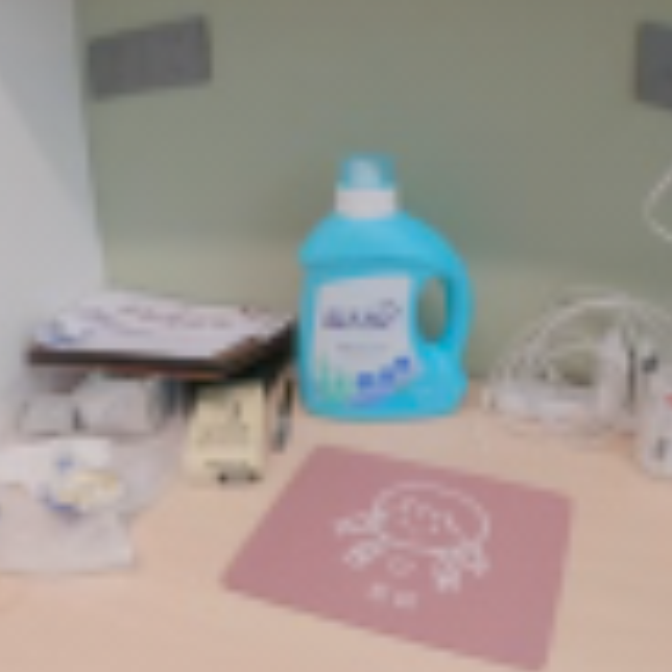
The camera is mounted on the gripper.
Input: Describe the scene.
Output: A light wooden desk stands against a green-grey panel, with a blue jug-shaped bottle near the middle and a pink mat with a white drawing in front of it. Papers, plastic packets and other small items are piled on the left. White cables lie on the right.
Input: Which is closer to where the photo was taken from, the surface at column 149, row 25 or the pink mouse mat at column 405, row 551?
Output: the pink mouse mat at column 405, row 551
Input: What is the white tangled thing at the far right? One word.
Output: Cable
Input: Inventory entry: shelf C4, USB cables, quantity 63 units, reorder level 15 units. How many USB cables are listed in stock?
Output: The entry lists 63 units of USB cables.
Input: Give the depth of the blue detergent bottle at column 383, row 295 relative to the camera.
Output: 63.0 centimetres
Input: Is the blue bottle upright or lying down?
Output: Standing upright
